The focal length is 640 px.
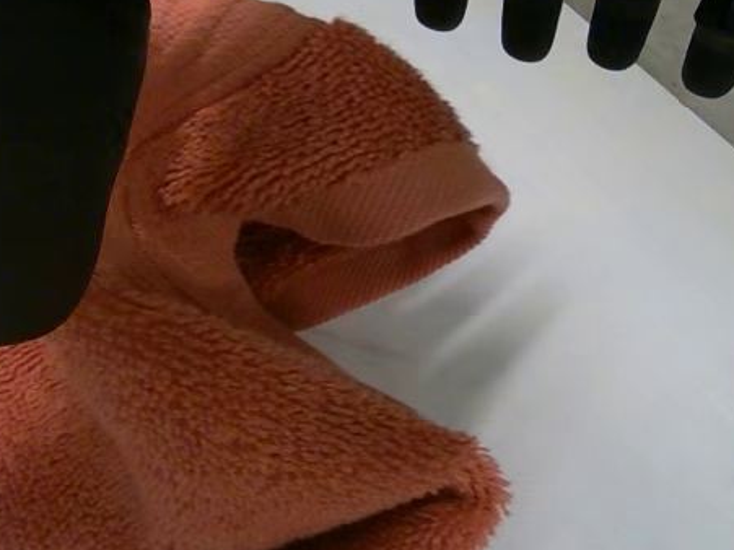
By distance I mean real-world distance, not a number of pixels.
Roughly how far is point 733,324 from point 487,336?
18.4 cm

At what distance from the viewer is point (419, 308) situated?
265mm

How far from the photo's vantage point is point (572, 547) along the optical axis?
0.21m

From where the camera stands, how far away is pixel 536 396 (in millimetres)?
256

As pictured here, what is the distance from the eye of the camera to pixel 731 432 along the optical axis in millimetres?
289

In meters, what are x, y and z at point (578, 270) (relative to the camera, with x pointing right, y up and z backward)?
(0.112, 0.002, -0.333)

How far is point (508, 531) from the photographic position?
20.9 cm

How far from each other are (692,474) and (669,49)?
1.511 ft

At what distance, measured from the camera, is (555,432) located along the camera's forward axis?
247 mm

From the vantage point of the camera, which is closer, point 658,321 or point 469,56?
point 658,321

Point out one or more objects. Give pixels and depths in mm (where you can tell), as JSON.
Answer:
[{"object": "white table", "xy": [663, 386], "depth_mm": 291}, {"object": "orange towel", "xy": [191, 436]}]

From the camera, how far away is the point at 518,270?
1.024 ft

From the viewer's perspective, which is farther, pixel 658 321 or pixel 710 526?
pixel 658 321

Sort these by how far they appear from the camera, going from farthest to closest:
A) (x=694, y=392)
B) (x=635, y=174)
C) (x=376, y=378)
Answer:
(x=635, y=174) > (x=694, y=392) > (x=376, y=378)

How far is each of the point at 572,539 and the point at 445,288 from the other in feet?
0.37

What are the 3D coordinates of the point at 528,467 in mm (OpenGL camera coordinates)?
(59, -70, -230)

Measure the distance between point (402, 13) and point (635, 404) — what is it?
1.051ft

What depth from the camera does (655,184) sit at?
44.5cm
